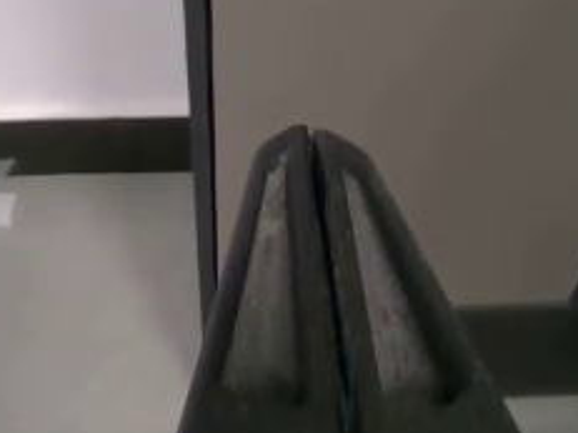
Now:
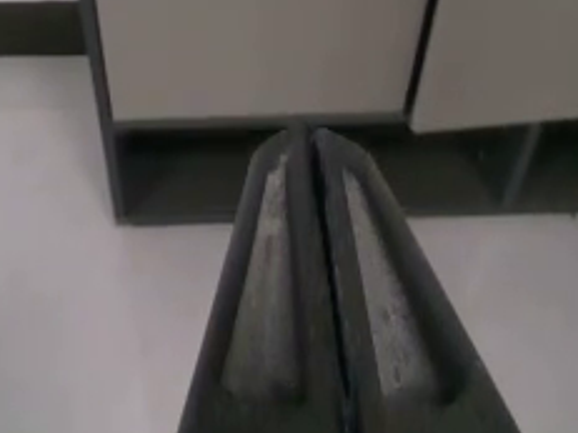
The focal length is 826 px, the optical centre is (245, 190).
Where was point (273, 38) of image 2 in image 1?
[432, 241]
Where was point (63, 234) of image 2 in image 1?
[148, 417]
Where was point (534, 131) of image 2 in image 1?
out of view
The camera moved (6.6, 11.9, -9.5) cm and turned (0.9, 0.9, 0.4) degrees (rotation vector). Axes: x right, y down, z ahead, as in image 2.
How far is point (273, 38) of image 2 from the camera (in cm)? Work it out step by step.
Same point in image 1: (432, 241)
Lens distortion: small
Corrected for the turn = (432, 241) rotated by (-0.9, -0.9, -0.4) degrees = (419, 253)
Shift in y = 253 - 38 = 215 px
Pixels from centre = 253 - 190 = 63 px
Depth = (focal length * move down - pixels from centre * move ahead) / shift = (826 * 11.9 - 63 * (-9.5)) / 215 = (9829.4 - (-598.5)) / 215 = 10427.9 / 215 = 48.5 cm
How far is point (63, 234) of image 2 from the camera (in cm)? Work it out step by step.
Same point in image 1: (148, 417)
Lens distortion: small
Corrected for the turn = (148, 417) rotated by (-0.9, -0.9, -0.4) degrees = (136, 432)
Shift in y = 432 - 234 = 198 px
Pixels from centre = 432 - 190 = 242 px
Depth = (focal length * move down - pixels from centre * move ahead) / shift = (826 * 11.9 - 242 * (-9.5)) / 198 = (9829.4 - (-2299)) / 198 = 12128.4 / 198 = 61.3 cm
